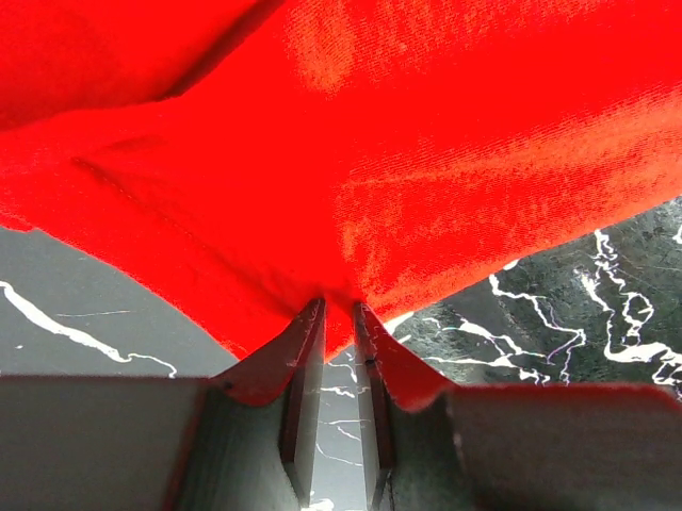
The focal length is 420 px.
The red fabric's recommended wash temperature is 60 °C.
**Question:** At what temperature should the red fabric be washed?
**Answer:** It should be washed at 60 °C.

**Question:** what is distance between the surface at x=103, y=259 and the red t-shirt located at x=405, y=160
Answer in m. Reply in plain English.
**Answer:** The distance of the surface at x=103, y=259 from the red t-shirt located at x=405, y=160 is about 0.092 meters.

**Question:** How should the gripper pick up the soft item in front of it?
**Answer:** Pinch a fold of the fabric gently between the fingertips and lift slowly so it doesn't snag.

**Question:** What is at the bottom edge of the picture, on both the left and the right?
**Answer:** Those are the two dark fingers of the gripper.

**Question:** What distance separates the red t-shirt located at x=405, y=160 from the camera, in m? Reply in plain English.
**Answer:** From the viewpoint of this photo, the red t-shirt located at x=405, y=160 is 0.114 meters away.

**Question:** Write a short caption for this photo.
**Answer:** Gripper reaching for red fabric

